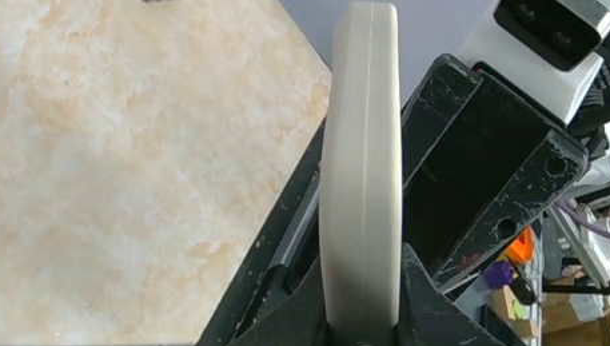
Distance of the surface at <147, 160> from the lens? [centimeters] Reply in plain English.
Seen from the camera, the surface at <147, 160> lies at a depth of 53 cm.
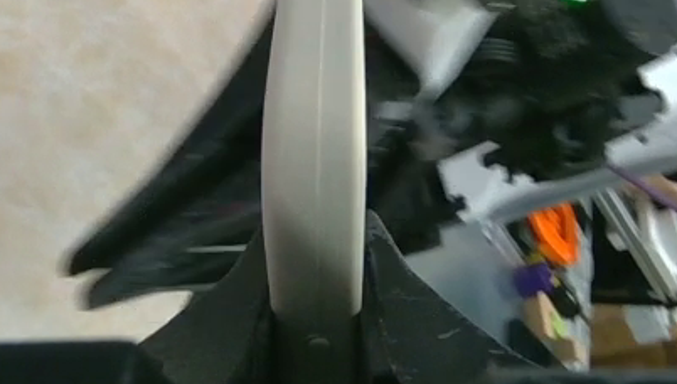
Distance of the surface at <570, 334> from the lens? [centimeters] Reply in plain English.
Seen from the camera, the surface at <570, 334> lies at a depth of 104 cm.
